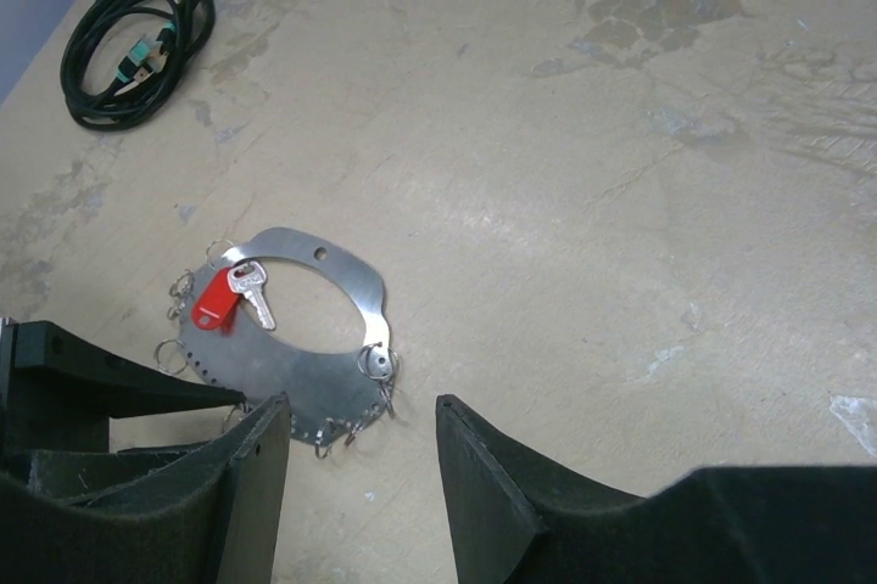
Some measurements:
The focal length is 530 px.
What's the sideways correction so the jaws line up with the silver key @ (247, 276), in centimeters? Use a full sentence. The lateral move that lines the hand up with the silver key @ (247, 276) is 7.8 cm left.
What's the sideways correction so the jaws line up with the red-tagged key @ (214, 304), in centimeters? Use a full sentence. The lateral move that lines the hand up with the red-tagged key @ (214, 304) is 9.7 cm left.
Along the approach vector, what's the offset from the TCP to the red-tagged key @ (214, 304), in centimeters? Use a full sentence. In the gripper's forward direction, the gap from the tips to the red-tagged key @ (214, 304) measures 17.2 cm.
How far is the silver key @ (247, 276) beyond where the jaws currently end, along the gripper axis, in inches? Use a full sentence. The gripper's remaining advance to be level with the silver key @ (247, 276) is 7.7 in.
